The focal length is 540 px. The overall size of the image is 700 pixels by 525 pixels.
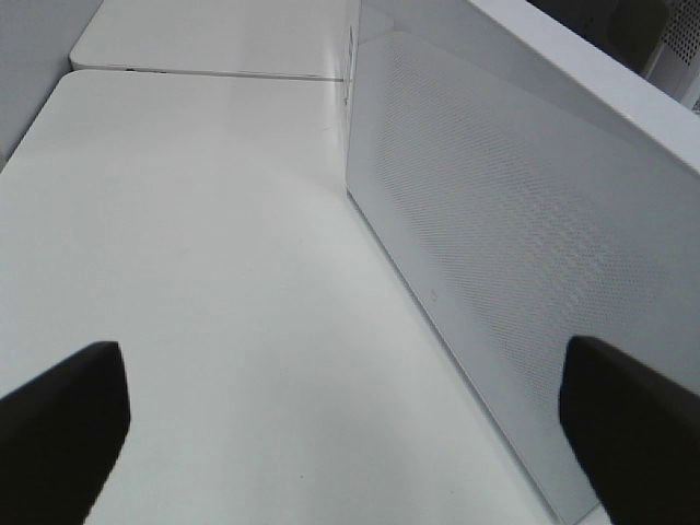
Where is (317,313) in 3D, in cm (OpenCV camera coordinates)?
(-2.5, 6.3, 45.4)

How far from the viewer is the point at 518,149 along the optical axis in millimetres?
285

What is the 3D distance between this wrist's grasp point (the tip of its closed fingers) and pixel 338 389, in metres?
0.30

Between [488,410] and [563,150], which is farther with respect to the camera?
[488,410]

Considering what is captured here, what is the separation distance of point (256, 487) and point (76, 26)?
0.62 metres

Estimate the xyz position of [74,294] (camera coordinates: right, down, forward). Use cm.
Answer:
(-22.6, 4.6, 45.2)

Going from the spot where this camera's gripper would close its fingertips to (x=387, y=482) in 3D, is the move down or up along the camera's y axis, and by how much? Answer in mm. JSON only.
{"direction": "down", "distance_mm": 133}

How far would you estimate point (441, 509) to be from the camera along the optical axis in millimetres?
358

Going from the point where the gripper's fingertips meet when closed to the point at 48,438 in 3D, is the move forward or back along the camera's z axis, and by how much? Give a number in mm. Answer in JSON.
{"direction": "back", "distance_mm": 30}

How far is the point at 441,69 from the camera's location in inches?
13.13

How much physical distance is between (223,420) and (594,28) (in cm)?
60.2

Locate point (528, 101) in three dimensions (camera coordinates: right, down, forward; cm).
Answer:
(8.9, -6.8, 26.9)

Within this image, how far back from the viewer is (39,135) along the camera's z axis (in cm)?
58.5

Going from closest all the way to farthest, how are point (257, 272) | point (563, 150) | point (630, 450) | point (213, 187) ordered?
point (630, 450), point (563, 150), point (257, 272), point (213, 187)

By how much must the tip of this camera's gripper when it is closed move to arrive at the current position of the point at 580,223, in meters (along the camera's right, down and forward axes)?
(0.111, -0.039, 0.139)

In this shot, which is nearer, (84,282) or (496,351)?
(496,351)

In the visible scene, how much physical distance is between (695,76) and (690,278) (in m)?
0.33

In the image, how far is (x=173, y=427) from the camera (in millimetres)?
383

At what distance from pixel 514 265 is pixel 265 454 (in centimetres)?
21.2

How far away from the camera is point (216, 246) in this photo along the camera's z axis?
0.50 metres

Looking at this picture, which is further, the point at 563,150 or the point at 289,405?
the point at 289,405

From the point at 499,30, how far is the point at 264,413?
0.967ft

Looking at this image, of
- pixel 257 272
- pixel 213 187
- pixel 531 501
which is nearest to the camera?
pixel 531 501

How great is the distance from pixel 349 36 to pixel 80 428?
0.54 meters

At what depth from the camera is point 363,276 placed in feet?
1.59

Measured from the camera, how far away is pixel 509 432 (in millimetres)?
388

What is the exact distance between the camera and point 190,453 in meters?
0.37
